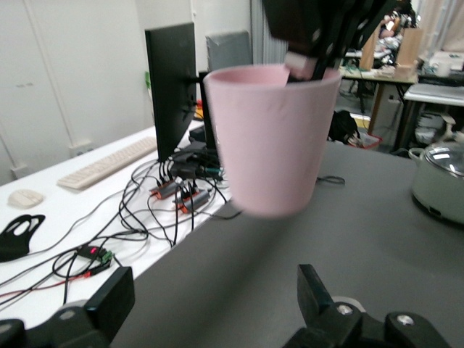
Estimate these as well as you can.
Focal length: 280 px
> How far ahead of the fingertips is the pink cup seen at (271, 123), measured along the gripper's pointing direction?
0.074 metres
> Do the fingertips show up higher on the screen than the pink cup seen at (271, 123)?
no
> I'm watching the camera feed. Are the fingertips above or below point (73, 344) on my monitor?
above
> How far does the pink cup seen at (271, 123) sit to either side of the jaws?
right by 0.040 metres
